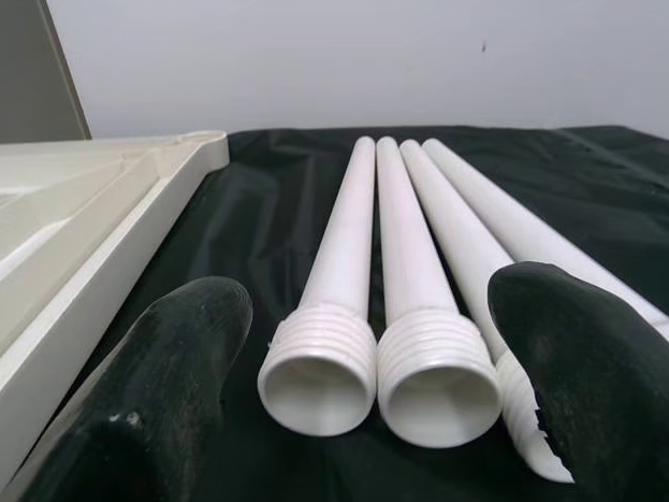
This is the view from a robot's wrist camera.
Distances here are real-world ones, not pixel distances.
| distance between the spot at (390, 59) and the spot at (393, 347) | 19.8 in. |
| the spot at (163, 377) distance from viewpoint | 2.4 in. |
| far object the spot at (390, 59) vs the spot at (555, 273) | The spot at (390, 59). |
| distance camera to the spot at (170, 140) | 18.9 in. |
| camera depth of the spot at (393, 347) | 6.5 in. |
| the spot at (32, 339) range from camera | 7.1 in. |
